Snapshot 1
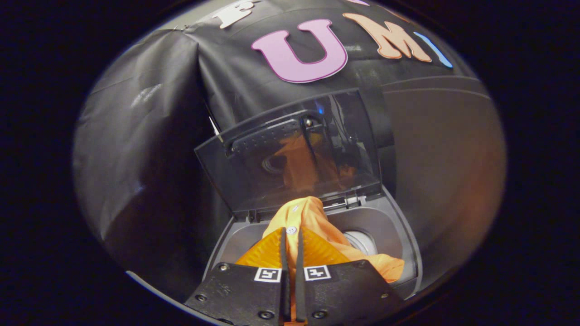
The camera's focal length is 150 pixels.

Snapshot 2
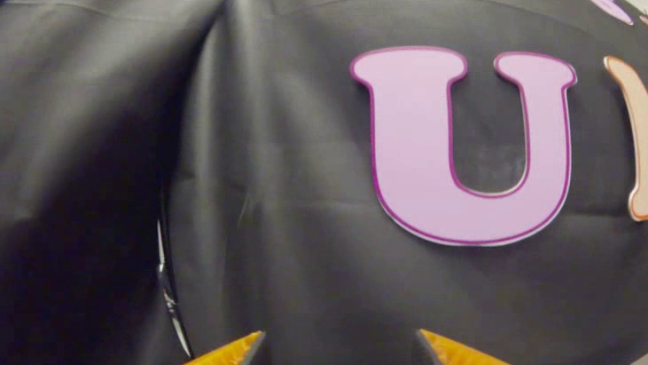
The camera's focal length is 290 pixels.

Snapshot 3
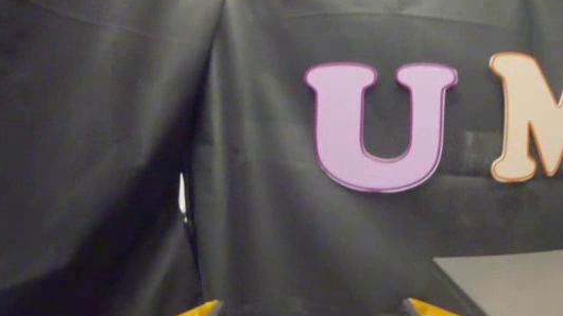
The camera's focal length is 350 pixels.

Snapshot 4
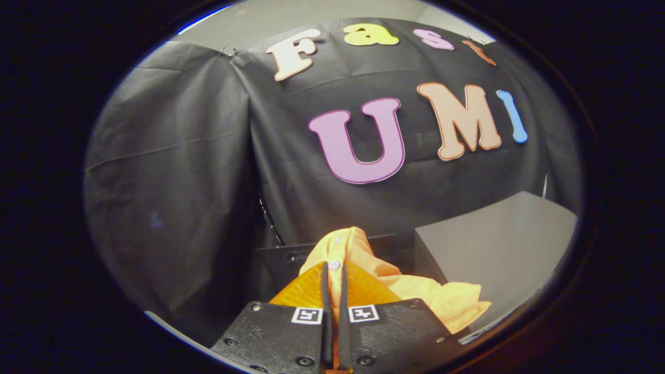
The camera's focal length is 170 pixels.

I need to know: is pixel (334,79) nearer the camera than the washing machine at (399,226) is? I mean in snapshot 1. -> No
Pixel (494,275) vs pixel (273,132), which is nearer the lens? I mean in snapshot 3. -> pixel (494,275)
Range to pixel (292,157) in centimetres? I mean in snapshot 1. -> 25.9
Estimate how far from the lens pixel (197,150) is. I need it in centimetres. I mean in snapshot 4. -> 32.5
